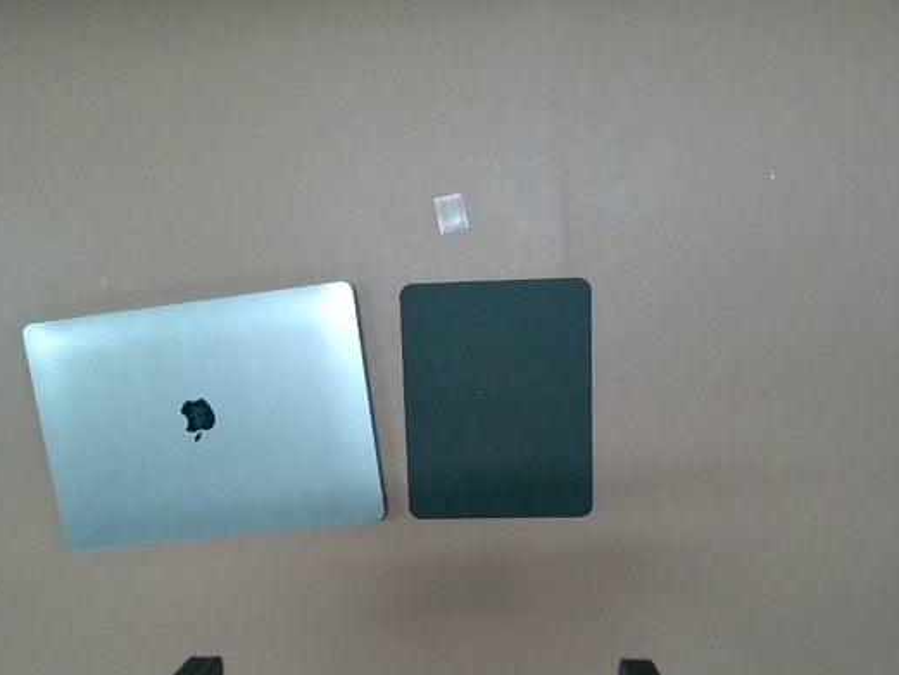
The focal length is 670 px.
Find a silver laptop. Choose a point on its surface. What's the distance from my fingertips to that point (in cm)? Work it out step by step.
Where the fingertips would meet: pixel (422, 674), depth ≈ 16.4 cm
Silver laptop: pixel (207, 418), depth ≈ 59.6 cm
Ahead = object depth - fingertip depth = 59.6 - 16.4 = 43.2 cm
Right of the fingertips ≈ -21.9 cm
Down from the fingertips ≈ -6.5 cm
Total distance = √(ahead² + right² + down²) = √(43.2² + (-21.9)² + (-6.5)²) = 48.9 cm
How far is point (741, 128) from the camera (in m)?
0.538
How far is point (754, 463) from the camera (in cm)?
57.8
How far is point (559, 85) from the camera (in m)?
0.543
